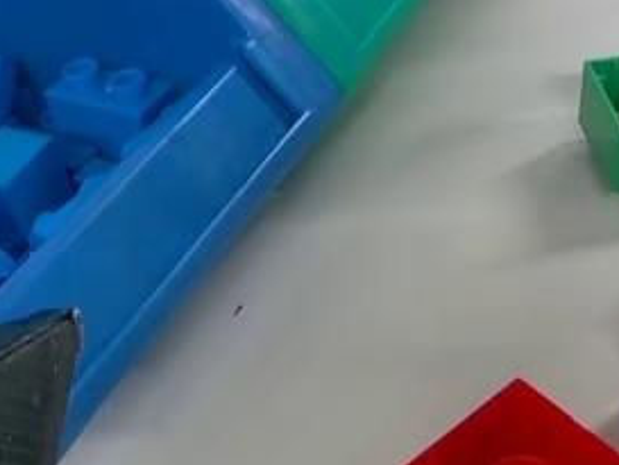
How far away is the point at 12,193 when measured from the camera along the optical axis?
0.227 metres

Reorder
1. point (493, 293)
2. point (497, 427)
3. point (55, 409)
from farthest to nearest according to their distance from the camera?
point (493, 293)
point (497, 427)
point (55, 409)

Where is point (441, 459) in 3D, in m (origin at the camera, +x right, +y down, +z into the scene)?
(0.023, 0.040, 0.156)

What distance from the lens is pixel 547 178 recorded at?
24.6 centimetres

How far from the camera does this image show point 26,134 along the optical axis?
240mm

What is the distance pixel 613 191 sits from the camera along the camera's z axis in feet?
0.781

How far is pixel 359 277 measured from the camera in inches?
9.02

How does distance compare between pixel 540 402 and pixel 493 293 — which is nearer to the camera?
pixel 540 402

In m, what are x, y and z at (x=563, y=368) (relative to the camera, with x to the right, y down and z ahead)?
(0.057, 0.031, 0.200)

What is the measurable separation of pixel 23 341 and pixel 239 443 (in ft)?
0.376

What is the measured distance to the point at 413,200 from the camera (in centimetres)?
24.8

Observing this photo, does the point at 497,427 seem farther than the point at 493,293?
No

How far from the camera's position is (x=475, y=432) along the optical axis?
158 millimetres

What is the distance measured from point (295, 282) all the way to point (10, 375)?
15.0 cm

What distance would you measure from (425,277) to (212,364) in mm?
57

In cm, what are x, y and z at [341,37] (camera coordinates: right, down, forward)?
(0.8, -4.8, 22.6)

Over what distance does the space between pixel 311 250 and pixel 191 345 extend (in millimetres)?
42

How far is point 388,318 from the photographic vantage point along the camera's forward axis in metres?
0.218

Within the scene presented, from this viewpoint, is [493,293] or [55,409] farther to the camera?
[493,293]

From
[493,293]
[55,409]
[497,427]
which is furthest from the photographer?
[493,293]

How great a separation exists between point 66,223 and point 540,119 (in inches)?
5.79

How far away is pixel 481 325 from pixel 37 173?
0.119m

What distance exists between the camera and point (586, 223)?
0.232m
